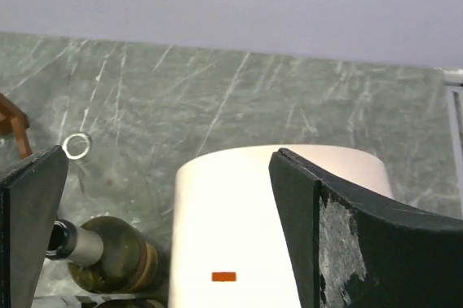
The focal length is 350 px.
Prompt: What is the remaining forward travel for the fingers to reach the bottle at 116,265? Reply in plain English.
Response: 2.1 cm in the pointing direction.

Prompt: Is the bottle at 116,265 on the left or right of the gripper as seen in the photo? Reply in plain English.
Response: Left, I think.

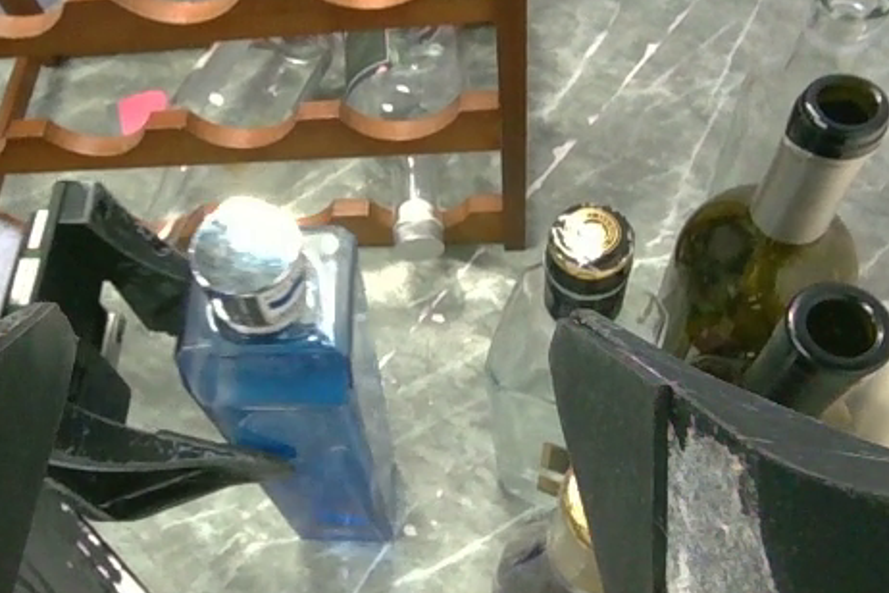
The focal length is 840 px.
Prompt: What is the remaining forward travel for the fingers to reach the rack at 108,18? Reply in plain English.
Response: 27.2 cm in the pointing direction.

Prompt: Is the rack on the left or right of the gripper as seen in the photo? Reply in plain English.
Response: Left, I think.

